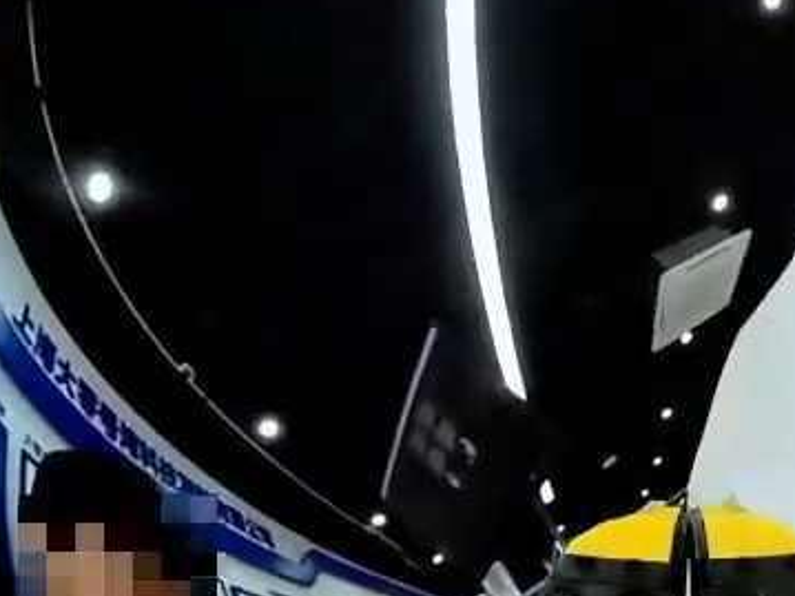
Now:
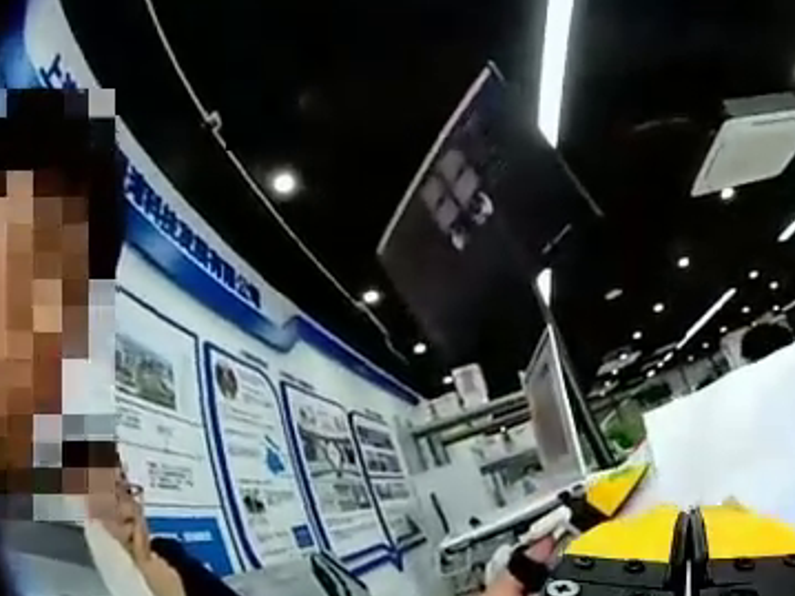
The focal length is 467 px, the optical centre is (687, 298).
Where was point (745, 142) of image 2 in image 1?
[686, 287]
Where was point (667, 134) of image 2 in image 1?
[613, 299]
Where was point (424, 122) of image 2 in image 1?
[384, 348]
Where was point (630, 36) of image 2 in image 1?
[550, 222]
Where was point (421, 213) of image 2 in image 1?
[412, 458]
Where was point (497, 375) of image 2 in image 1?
[521, 568]
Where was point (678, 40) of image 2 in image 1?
[596, 213]
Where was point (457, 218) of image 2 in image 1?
[447, 462]
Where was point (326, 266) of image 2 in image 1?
[329, 499]
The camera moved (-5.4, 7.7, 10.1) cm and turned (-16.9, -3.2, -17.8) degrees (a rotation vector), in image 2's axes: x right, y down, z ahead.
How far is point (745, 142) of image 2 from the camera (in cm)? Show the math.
Match in image 1: (686, 287)
Lens distortion: small
Without the rotation = (686, 287) rotated by (16.9, 3.2, 17.8) degrees = (738, 151)
Shift in y = 151 - 142 = 9 px, too small to triangulate
Estimated depth: about 334.8 cm
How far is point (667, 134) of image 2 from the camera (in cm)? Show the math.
Match in image 1: (613, 299)
Lens distortion: too large to triangulate
Estimated depth: about 337.6 cm
